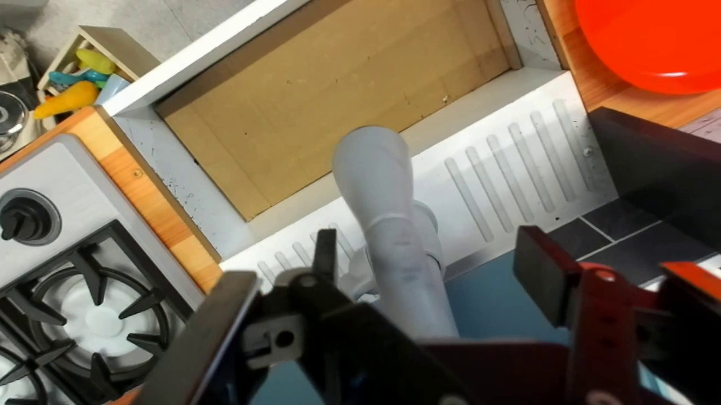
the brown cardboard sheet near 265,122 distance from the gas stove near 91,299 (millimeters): 223
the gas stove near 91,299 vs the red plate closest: red plate
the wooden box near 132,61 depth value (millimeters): 767
